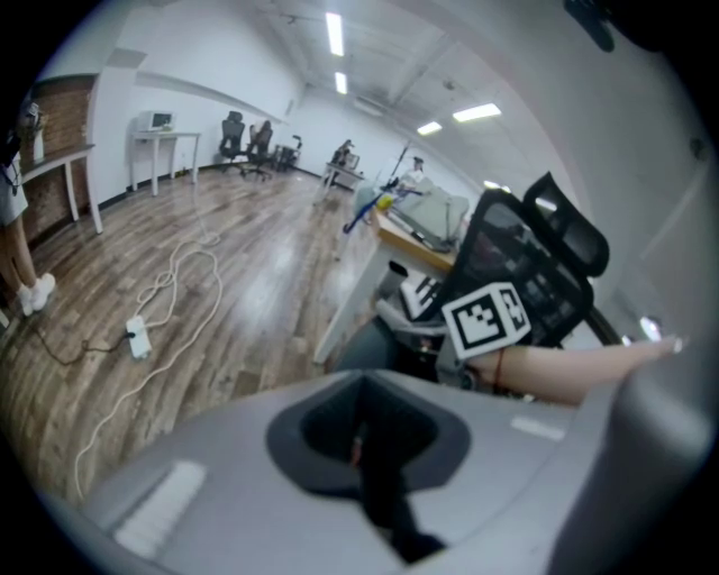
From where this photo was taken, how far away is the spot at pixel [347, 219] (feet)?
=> 9ft
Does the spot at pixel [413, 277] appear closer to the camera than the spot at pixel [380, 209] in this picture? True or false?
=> false
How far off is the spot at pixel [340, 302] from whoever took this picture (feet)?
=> 4ft
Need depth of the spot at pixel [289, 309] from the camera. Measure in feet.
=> 3ft
